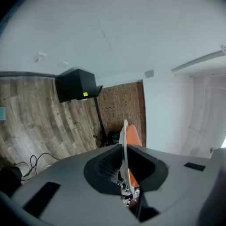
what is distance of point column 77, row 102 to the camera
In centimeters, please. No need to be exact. 130
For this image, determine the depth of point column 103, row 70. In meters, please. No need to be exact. 1.01
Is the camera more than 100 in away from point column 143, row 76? No.
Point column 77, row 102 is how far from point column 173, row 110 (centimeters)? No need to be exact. 243
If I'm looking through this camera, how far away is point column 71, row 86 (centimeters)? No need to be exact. 76
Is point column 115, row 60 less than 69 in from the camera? Yes.
